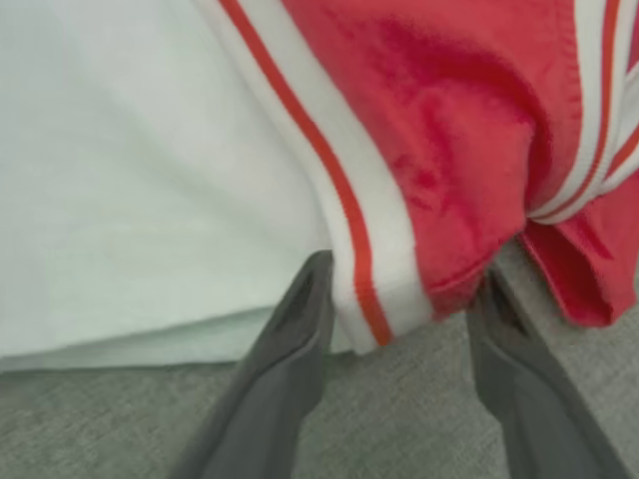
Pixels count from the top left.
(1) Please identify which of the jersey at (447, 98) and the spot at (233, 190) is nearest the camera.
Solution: the jersey at (447, 98)
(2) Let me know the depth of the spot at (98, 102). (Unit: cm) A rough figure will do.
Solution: 14 cm
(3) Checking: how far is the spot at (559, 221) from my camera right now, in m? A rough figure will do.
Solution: 0.12 m
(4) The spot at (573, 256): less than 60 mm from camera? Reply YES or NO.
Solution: NO
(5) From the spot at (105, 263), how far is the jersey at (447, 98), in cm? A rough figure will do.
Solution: 9 cm
